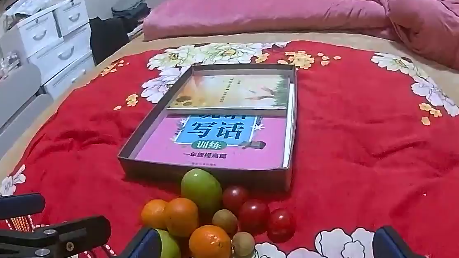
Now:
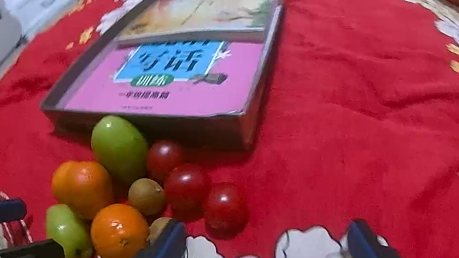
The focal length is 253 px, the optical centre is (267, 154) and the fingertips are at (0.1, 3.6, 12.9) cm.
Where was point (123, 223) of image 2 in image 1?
[217, 235]
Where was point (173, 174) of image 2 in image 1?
[244, 205]
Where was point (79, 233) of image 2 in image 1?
[174, 246]
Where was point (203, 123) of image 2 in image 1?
[262, 174]
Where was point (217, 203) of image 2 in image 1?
[278, 220]
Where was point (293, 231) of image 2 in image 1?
[324, 232]
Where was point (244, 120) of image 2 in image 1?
[287, 172]
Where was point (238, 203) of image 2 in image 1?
[290, 219]
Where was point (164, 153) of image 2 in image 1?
[235, 193]
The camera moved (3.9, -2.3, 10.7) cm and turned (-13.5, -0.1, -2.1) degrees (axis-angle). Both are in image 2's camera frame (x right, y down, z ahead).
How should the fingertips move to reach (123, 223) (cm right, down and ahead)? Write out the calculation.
Match in image 1: (217, 235)
Lens distortion: too large to triangulate
Estimated depth ≈ 13.0 cm
Right of the camera ≈ -8.6 cm
Down from the camera ≈ 4.1 cm
From the fingertips = (right, down, depth) − fingertips = (-8.6, 4.1, 13.0) − (0.1, 3.6, 12.9) = (-8.7, 0.5, 0.1) cm
If I closed now, would that point be between the fingertips? no
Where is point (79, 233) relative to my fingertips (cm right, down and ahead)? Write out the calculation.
Match in image 1: (174, 246)
Lens distortion: too large to triangulate
Estimated depth ≈ 13.6 cm
Right of the camera ≈ -13.3 cm
Down from the camera ≈ 5.6 cm
From the fingertips = (right, down, depth) − fingertips = (-13.3, 5.6, 13.6) − (0.1, 3.6, 12.9) = (-13.4, 2.0, 0.7) cm
If I closed now, would that point be between the fingertips? no
